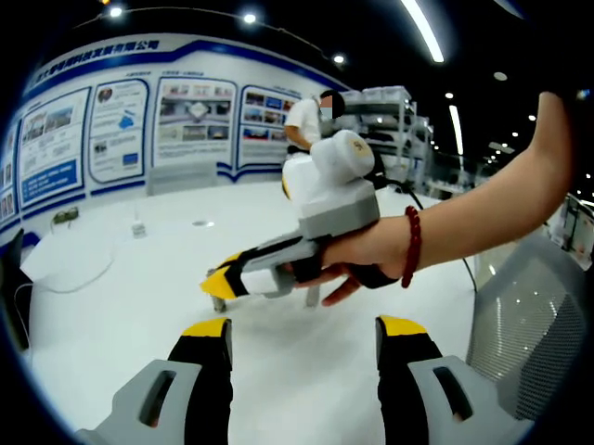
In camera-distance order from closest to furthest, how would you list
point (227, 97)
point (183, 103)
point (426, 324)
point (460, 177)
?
1. point (426, 324)
2. point (183, 103)
3. point (227, 97)
4. point (460, 177)

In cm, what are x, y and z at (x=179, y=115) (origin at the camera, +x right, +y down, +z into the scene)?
(-127.2, -117.5, 153.5)

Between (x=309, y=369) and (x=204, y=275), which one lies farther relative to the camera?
(x=204, y=275)

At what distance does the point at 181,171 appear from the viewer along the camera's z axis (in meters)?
0.93

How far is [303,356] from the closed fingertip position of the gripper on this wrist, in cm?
8.3

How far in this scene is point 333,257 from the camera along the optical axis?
0.15 meters

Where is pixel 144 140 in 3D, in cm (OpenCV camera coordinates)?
(-157.1, -87.2, 136.9)

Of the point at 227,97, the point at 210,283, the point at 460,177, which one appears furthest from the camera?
the point at 460,177

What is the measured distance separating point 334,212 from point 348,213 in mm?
10

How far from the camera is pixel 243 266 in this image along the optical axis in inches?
6.52

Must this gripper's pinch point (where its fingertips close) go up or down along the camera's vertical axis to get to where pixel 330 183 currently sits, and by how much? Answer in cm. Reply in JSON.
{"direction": "up", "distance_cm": 9.0}

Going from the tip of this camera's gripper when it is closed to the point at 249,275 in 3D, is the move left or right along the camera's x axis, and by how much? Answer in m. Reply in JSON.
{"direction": "left", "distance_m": 0.044}

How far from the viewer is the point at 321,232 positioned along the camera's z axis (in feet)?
0.46

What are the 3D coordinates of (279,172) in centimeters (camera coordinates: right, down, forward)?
(-29.8, -77.2, 271.6)

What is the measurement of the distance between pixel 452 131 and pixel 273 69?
14.686 feet

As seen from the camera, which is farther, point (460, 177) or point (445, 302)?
point (460, 177)

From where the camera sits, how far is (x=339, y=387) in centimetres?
12.8

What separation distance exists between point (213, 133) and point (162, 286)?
2.16 m

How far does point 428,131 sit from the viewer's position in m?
2.72

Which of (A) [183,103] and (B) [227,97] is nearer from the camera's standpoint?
(A) [183,103]

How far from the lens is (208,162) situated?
101.9 centimetres

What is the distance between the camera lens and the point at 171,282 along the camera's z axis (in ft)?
0.80

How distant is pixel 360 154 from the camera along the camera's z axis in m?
0.13

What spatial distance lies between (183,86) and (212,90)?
0.35 metres

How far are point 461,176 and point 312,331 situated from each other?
5.75 metres

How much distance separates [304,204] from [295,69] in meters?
3.12

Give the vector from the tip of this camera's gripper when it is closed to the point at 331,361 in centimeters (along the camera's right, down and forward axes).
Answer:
(2.7, 7.2, 4.3)
